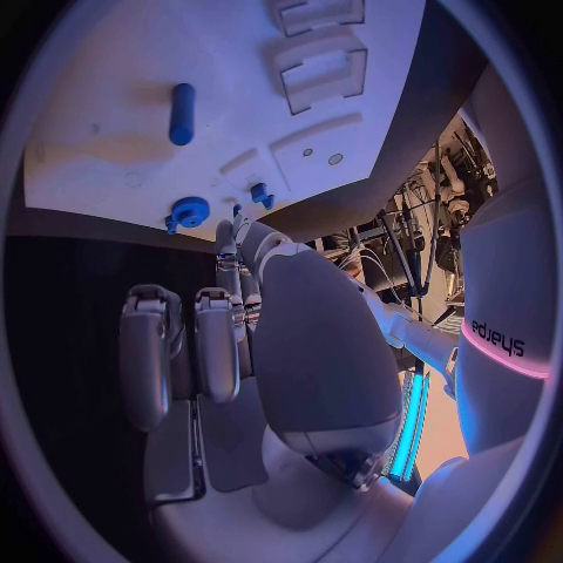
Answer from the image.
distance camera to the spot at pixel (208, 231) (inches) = 12.8
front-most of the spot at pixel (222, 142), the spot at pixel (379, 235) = spot at pixel (222, 142)
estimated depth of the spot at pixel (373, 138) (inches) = 6.5
